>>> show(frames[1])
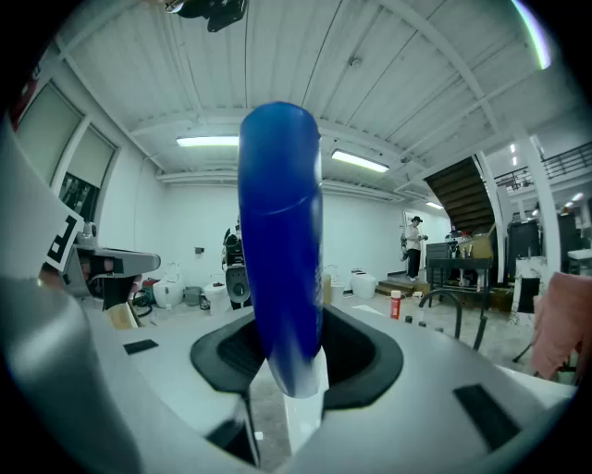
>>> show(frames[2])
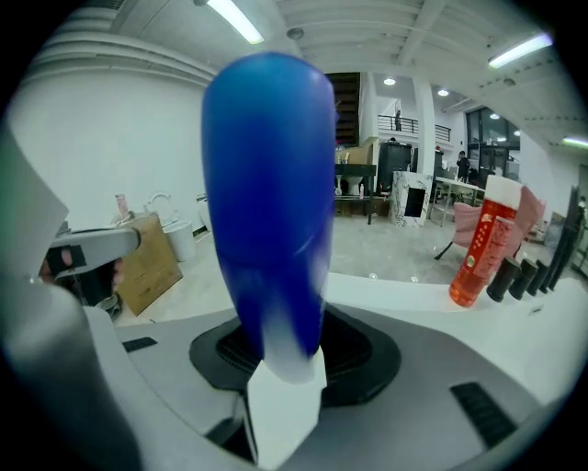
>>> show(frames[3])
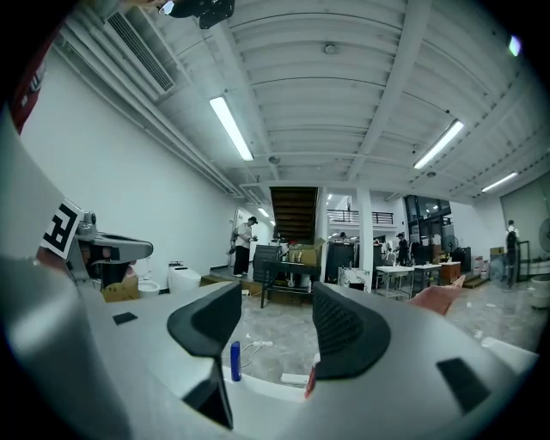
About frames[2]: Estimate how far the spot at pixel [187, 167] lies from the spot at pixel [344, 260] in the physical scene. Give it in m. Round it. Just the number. 2.5
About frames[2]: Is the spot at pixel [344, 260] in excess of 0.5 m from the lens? yes
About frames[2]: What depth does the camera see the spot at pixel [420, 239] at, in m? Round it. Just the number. 1.5
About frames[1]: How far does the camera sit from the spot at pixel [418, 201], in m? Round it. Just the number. 3.9
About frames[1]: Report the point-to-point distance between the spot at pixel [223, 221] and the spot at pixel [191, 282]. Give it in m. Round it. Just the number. 1.5
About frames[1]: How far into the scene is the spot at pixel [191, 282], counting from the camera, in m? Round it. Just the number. 2.5
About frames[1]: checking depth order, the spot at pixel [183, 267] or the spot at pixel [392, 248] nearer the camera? spot at pixel [183, 267]
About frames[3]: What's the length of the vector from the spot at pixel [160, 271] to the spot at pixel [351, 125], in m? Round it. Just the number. 4.0
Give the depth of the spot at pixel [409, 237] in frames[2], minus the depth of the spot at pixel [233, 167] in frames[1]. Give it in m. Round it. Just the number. -1.1
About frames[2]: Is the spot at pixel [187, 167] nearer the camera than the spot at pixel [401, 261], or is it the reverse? spot at pixel [401, 261]
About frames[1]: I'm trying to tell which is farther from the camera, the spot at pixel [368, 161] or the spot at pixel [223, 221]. spot at pixel [223, 221]
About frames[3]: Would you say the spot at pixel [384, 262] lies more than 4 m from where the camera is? no
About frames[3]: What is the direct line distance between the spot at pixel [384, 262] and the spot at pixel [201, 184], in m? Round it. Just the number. 4.8
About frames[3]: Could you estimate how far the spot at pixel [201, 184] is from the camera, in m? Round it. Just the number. 2.8
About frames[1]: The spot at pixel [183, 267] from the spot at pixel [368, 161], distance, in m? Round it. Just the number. 4.2
